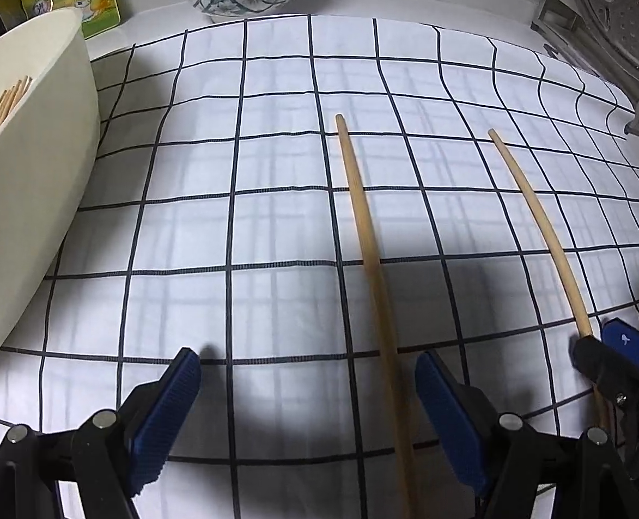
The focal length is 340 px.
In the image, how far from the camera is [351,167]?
16.3cm

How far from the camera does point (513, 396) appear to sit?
0.118 meters

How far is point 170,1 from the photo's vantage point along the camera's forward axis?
27.6 centimetres

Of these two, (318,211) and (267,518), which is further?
(318,211)

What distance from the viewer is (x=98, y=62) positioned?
7.70 inches

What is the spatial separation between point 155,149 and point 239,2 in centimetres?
15.3

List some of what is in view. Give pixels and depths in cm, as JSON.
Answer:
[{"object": "cream bowl", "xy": [36, 204], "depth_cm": 10.1}, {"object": "checked cloth", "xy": [227, 238], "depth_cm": 14.4}]

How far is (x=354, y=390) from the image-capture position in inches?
4.67

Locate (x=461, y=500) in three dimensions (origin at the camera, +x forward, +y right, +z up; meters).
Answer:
(0.098, 0.058, -0.095)

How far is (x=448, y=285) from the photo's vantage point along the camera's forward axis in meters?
0.139

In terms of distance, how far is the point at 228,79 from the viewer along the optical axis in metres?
0.193

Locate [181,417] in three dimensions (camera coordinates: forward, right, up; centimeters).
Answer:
(9.1, -4.3, -5.0)

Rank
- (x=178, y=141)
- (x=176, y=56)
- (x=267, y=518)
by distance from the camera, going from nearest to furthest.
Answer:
1. (x=267, y=518)
2. (x=178, y=141)
3. (x=176, y=56)

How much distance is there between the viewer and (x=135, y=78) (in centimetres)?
19.4

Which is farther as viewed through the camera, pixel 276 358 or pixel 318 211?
pixel 318 211

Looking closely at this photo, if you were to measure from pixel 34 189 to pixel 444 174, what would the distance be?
0.648 feet

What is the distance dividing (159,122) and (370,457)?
0.682 ft

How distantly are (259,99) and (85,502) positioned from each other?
208 mm
